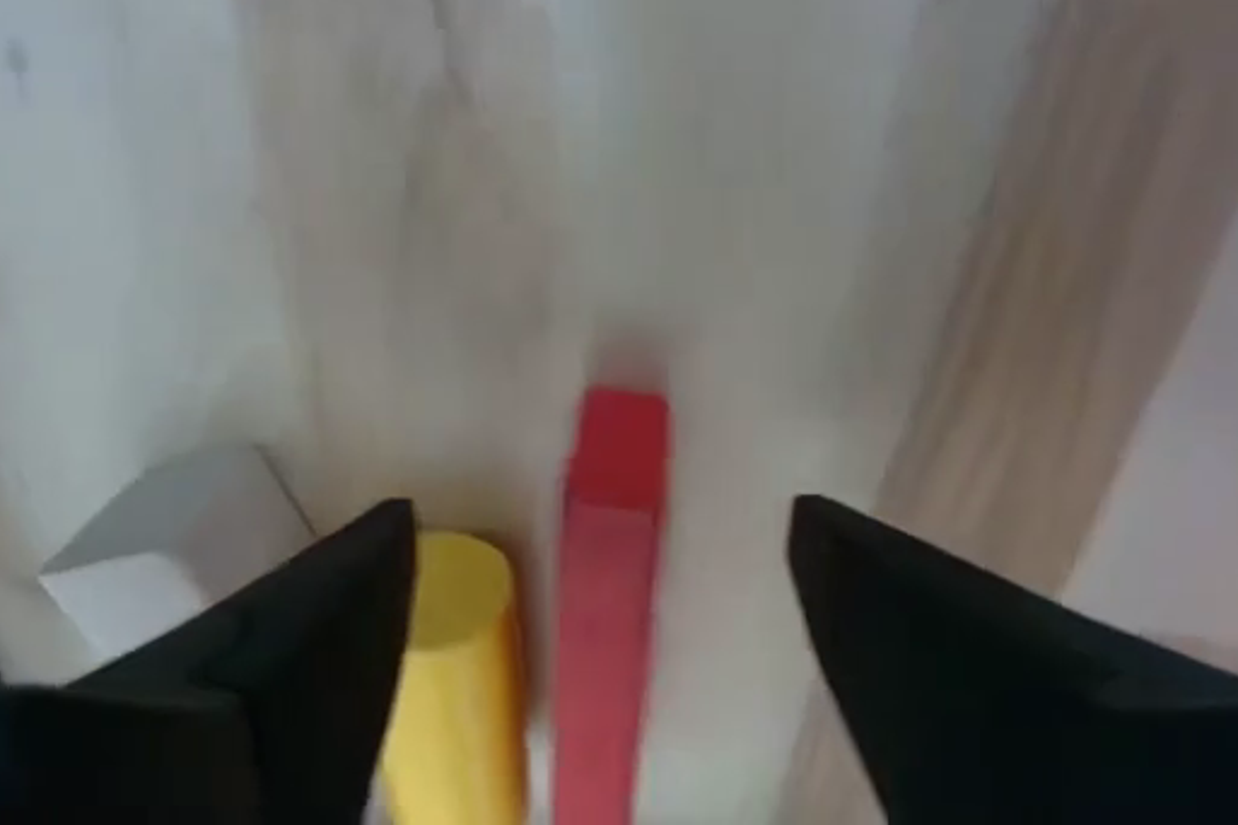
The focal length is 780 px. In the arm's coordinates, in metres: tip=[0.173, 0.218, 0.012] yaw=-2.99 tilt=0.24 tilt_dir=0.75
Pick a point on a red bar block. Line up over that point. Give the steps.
Red bar block: at (614, 486)
Going straight down, the gripper lands at: (601, 535)
Offset right in the picture ~ 0.002 m
Offset up in the picture ~ 0.011 m
Picture right, in the arm's axes = (cos(yaw), sin(yaw)) = (cos(-2.99), sin(-2.99)) = (-0.989, -0.151)
Picture up, in the arm's axes = (-sin(yaw), cos(yaw)) = (0.151, -0.989)
Move = offset right * picture right + offset up * picture up = 0.002 * (-0.989, -0.151) + 0.011 * (0.151, -0.989) = (0.000, -0.011) m
Goal = tip + move = (0.173, 0.218) + (0.000, -0.011) = (0.173, 0.207) m
Distance to move = sqrt(0.000**2 + (-0.011)**2) = 0.011 m
Lined up already (within 0.02 m)? 0.011 < 0.02, so yes
